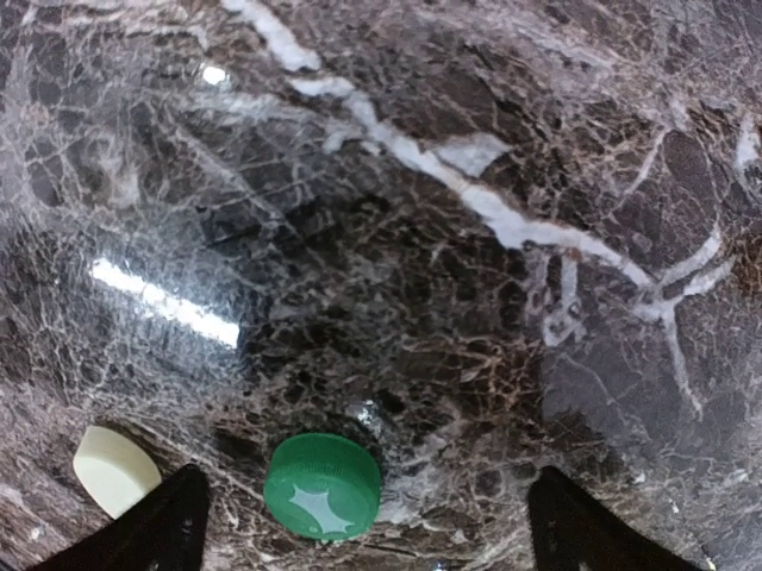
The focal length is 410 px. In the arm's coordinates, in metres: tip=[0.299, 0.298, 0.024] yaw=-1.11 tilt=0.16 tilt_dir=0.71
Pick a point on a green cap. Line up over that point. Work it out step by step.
Green cap: pixel (324, 478)
Going straight down, the gripper lands at: (371, 493)
Gap right in the image ≈ -0.011 m
Gap up in the image ≈ 0.009 m
Image right, in the arm's axes = (cos(yaw), sin(yaw)) = (cos(-1.11), sin(-1.11)) = (0.445, -0.896)
Image up, in the arm's axes = (-sin(yaw), cos(yaw)) = (0.896, 0.445)
Move = gap right * image right + gap up * image up = -0.011 * (0.445, -0.896) + 0.009 * (0.896, 0.445) = (0.003, 0.014) m
Goal = tip + move = (0.299, 0.298) + (0.003, 0.014) = (0.302, 0.312) m
Distance to move = sqrt(0.003^2 + 0.014^2) = 0.014 m
Lined up before moving (within 0.02 m)? 0.014 < 0.02, so yes
